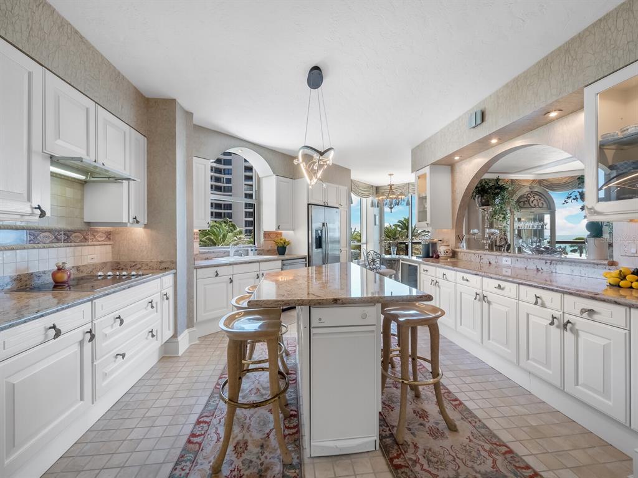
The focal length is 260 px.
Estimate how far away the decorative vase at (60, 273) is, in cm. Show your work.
Opposite edges: (60, 262), (60, 284)
Physical span ~ 18.4 cm
Span in pixels = 284 - 262 = 22 px
Depth = focal length * physical span / span in pixels = 260 * 18.4 / 22 = 217.5 cm
